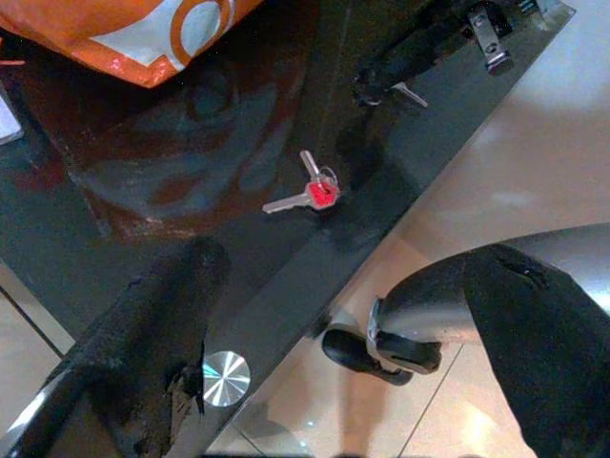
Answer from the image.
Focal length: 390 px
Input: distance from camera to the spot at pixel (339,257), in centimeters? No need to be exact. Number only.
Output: 24
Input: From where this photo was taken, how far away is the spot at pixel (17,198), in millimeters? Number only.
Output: 235
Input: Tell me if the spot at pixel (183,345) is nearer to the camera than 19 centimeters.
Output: yes
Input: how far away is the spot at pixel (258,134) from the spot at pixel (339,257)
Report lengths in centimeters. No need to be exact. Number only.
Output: 11
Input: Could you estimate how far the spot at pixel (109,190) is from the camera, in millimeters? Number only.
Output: 245
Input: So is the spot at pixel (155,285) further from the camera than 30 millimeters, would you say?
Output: yes
